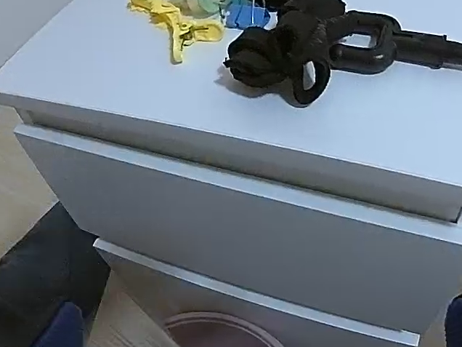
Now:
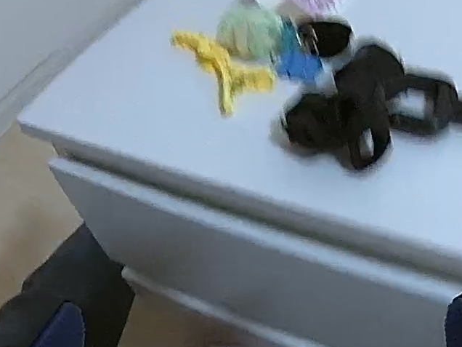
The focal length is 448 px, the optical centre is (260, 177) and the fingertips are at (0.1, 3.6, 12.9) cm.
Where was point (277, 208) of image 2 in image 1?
[228, 147]
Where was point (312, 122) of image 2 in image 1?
[254, 57]
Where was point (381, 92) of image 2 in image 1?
[321, 29]
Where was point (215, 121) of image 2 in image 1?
[166, 70]
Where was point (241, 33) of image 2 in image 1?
out of view
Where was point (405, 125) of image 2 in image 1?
[348, 59]
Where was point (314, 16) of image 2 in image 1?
out of view
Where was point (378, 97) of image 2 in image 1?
[319, 33]
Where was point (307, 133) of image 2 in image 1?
[250, 69]
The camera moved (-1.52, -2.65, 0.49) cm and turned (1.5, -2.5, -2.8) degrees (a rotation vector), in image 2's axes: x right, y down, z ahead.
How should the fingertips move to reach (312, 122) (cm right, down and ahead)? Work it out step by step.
In image 1: (254, 57)
Lens distortion: small
With the camera's turn undone = (254, 57) rotated by (-1.5, 2.5, 2.8) degrees = (279, 70)
Shift in y = 70 − 122 = -52 px
Pixels from centre = 70 − 177 = -107 px
Depth = (focal length × move down − pixels from centre × move ahead) ÷ shift = (448 × (-2.65) − (-107) × 0.49) ÷ (-52) = (-1187.2 − (-52.43)) ÷ (-52) = -1134.77 ÷ (-52) = 21.8 cm
Right of the camera = (x − centre x) × depth ÷ focal length = (312 − 260) × 21.8 ÷ 448 = 2.5 cm
Down from the camera = (y − centre y) × depth ÷ focal length = (122 − 177) × 21.8 ÷ 448 = -2.7 cm
From the fingertips = (right, down, depth) − fingertips = (2.5, -2.7, 21.8) − (0.1, 3.6, 12.9) = (2.4, -6.3, 8.9) cm
Is that point where the fingertips would close? no
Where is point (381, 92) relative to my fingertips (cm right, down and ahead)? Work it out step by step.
In image 1: (321, 29)
Lens distortion: too large to triangulate
Estimated depth ≈ 21.2 cm
Right of the camera ≈ 5.9 cm
Down from the camera ≈ -4.2 cm
From the fingertips = (right, down, depth) − fingertips = (5.9, -4.2, 21.2) − (0.1, 3.6, 12.9) = (5.8, -7.8, 8.3) cm
Is that point where the fingertips would close? no
